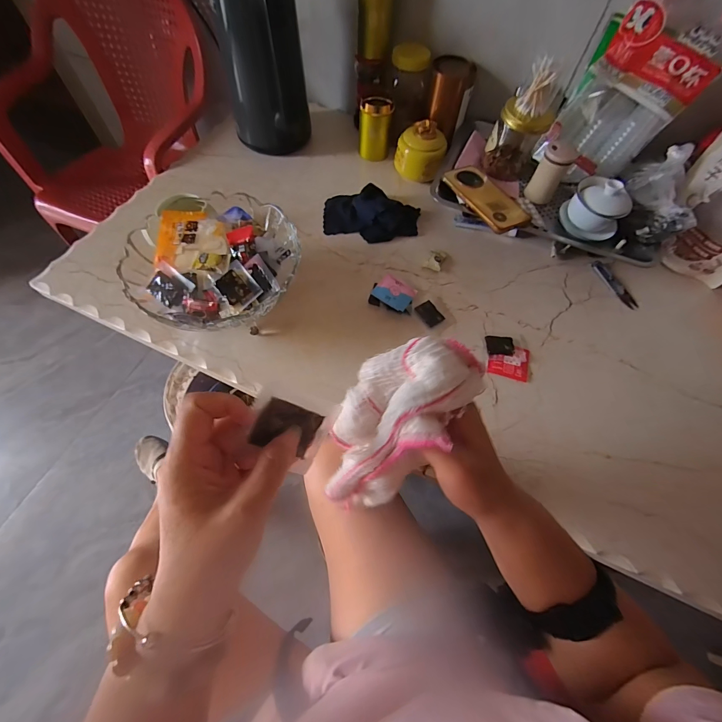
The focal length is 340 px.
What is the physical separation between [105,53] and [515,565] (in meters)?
1.28

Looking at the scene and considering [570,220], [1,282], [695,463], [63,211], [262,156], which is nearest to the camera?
[695,463]

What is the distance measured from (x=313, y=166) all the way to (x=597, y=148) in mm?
530

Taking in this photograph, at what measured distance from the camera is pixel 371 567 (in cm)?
43.3

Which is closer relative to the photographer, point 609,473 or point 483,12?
point 609,473

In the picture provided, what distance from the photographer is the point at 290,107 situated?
606 millimetres

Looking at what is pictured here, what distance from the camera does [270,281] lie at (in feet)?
1.47

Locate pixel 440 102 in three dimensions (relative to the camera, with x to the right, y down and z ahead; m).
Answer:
(0.155, -0.504, 0.663)

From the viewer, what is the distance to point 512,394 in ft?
1.62

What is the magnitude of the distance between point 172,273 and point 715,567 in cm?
76.3

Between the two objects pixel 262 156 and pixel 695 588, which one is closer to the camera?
pixel 695 588

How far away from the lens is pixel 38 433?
35.26 inches

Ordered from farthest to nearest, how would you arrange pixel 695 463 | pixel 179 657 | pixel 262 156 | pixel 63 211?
pixel 63 211
pixel 262 156
pixel 695 463
pixel 179 657

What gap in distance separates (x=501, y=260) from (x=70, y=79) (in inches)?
58.03

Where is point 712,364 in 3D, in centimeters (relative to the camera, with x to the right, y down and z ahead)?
(54.3, 0.6, 52.6)

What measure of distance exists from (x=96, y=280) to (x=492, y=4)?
0.81 m

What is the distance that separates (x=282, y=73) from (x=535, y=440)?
2.272ft

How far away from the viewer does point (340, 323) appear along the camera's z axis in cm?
52.8

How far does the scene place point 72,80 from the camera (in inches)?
43.27

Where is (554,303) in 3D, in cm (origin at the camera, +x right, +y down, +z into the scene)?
(32.7, -9.7, 57.6)

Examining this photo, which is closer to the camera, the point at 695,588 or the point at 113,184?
the point at 695,588

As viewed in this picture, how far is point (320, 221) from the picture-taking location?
2.089 feet

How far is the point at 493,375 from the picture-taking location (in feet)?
1.66
